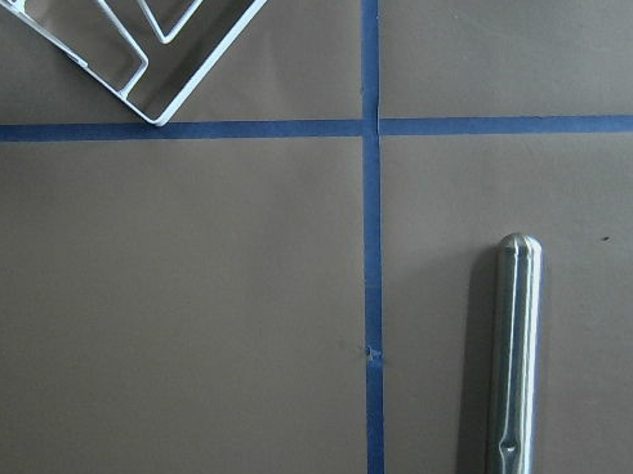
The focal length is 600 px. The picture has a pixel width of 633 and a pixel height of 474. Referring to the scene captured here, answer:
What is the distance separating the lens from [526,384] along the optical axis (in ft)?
1.143

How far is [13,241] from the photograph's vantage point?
338mm

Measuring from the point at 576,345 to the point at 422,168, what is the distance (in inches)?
5.40

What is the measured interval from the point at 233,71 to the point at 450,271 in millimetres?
170

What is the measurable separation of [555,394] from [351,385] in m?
0.119

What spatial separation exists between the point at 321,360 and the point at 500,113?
17.6 cm

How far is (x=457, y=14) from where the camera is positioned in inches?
13.67

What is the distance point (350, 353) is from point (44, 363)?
6.98 inches

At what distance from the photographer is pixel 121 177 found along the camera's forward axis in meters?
0.340

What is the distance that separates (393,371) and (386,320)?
3.0cm

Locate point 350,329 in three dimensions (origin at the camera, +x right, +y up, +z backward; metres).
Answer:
(0.019, -0.053, -0.350)

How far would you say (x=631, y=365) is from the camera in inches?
14.18

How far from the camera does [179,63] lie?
33.9 cm

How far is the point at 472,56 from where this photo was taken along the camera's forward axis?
34.9 centimetres

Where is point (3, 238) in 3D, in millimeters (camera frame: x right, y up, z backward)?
(-181, -1, -337)

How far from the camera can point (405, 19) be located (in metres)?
0.346

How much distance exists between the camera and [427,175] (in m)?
0.349

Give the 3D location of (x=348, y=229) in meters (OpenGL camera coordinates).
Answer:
(0.019, 0.004, -0.348)
